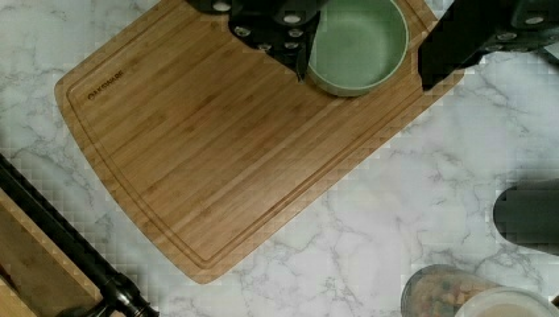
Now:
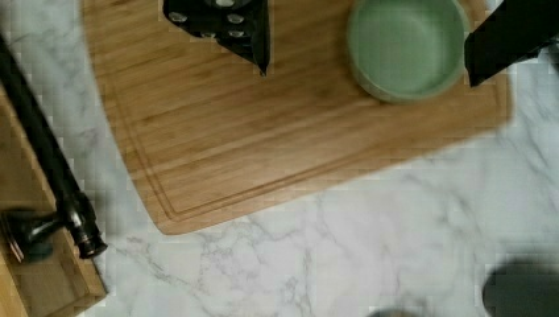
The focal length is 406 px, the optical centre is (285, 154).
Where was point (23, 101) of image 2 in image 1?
[40, 212]
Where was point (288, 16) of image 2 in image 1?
[240, 54]
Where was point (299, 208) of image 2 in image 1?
[312, 214]
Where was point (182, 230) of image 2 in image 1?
[218, 273]
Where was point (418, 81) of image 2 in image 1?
[371, 68]
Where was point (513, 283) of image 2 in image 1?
[517, 209]
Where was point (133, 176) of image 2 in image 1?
[156, 242]
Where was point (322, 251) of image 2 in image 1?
[346, 245]
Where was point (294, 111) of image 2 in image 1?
[276, 133]
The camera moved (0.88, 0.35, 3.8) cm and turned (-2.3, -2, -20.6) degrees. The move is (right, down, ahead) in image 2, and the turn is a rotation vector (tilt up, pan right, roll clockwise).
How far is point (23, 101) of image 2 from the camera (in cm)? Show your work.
In image 1: (40, 212)
Lens distortion: small
Corrected for the turn = (40, 212) rotated by (2.3, 2, 20.6) degrees = (57, 109)
Shift in x = 57 - 23 = 34 px
Pixels from centre = 57 - 285 = -228 px
Depth = (focal length * move right - pixels from centre * move ahead) / shift = (406 * 0.88 - (-228) * 3.8) / 34 = (357.28 - (-866.4)) / 34 = 1223.68 / 34 = 36.0 cm
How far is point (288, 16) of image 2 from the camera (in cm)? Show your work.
In image 1: (240, 54)
Lens distortion: small
Corrected for the turn = (240, 54) rotated by (2.3, 2, 20.6) degrees = (295, 30)
Shift in y = 30 - 16 = 14 px
Pixels from centre = 30 - 154 = -124 px
Depth = (focal length * move down - pixels from centre * move ahead) / shift = (406 * 0.35 - (-124) * 3.8) / 14 = (142.1 - (-471.2)) / 14 = 613.3 / 14 = 43.8 cm
